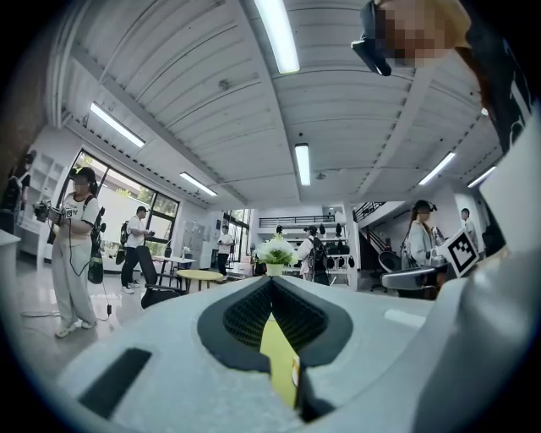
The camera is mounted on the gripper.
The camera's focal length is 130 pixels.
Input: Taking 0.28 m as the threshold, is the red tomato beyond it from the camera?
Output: No red tomato in view, so I can't say.
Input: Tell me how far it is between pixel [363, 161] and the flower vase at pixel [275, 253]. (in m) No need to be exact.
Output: From pixel [363, 161] to the flower vase at pixel [275, 253] it is 3.0 m.
